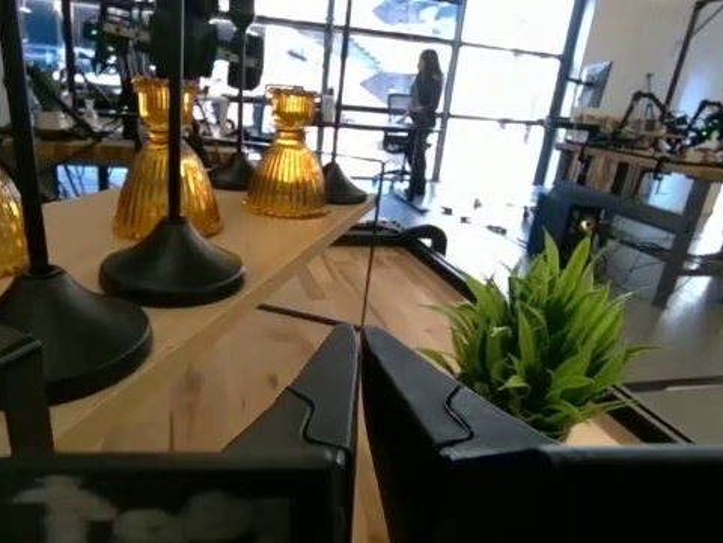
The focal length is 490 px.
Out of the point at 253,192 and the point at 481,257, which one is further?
the point at 481,257

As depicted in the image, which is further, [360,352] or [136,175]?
[136,175]

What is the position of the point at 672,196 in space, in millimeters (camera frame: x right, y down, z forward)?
(1936, -467, 3227)

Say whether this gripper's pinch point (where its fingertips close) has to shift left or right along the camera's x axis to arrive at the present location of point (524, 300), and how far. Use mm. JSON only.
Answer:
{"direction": "right", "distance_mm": 94}

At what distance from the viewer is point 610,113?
4113 mm

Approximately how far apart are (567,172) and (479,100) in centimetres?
131.2

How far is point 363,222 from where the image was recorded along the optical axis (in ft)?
2.865

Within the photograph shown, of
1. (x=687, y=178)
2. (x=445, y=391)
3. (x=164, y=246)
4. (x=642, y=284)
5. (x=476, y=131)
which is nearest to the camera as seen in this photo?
(x=445, y=391)

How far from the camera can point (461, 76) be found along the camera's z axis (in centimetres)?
477.2

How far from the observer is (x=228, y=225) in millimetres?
335

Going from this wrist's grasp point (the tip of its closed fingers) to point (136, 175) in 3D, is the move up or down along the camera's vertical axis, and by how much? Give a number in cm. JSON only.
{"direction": "up", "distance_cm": 7.6}

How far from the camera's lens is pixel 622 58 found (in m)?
4.032

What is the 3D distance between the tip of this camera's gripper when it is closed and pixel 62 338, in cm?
10.3

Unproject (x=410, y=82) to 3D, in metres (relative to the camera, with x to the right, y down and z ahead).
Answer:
(0.468, -1.844, 4.833)

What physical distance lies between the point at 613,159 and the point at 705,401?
1.831 m

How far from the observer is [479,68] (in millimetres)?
4720

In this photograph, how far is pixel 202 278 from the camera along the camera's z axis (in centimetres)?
21.8

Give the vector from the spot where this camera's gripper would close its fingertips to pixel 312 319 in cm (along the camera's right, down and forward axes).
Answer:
(-5.6, 3.5, 43.5)

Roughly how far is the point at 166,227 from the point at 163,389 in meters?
0.086

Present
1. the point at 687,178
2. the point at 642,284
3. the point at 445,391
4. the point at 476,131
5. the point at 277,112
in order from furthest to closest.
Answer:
the point at 476,131 → the point at 642,284 → the point at 687,178 → the point at 277,112 → the point at 445,391

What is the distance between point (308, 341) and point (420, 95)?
4.726 m

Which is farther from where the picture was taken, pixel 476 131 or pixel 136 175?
pixel 476 131

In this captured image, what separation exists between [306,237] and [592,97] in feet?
14.964

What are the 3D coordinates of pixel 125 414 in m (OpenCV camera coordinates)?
(-0.076, 0.046, 0.153)

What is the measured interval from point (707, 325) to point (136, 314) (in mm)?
3521

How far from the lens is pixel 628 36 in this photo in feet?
13.109

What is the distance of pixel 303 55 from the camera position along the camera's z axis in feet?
15.049
